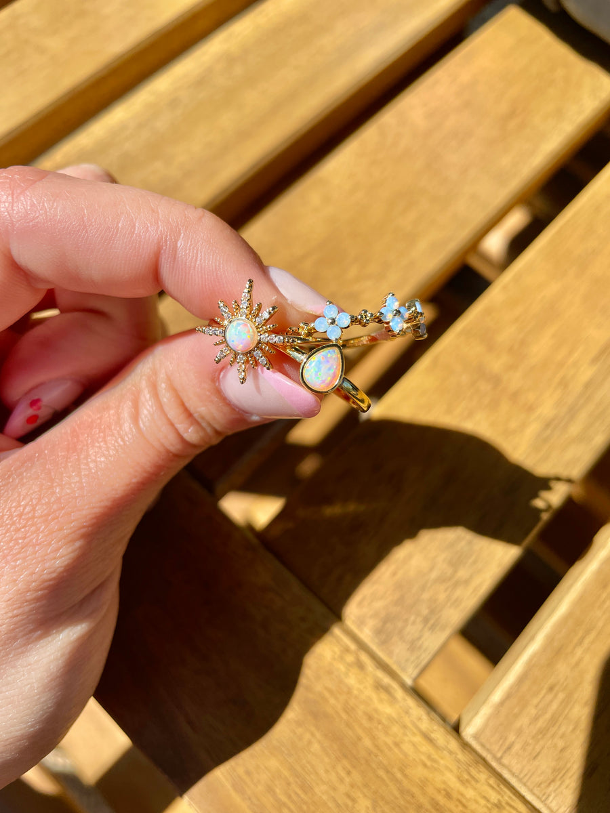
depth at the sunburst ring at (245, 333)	5.2 in
